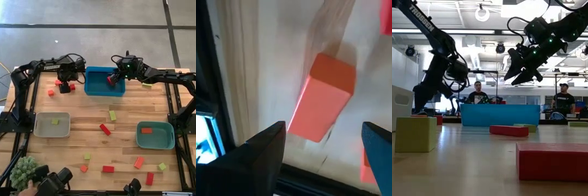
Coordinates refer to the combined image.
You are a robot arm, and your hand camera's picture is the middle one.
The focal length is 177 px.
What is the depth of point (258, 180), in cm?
6.4
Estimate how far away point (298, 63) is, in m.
0.132
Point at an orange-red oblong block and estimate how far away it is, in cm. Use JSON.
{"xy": [323, 98], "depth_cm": 10.7}
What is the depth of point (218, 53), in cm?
14.5
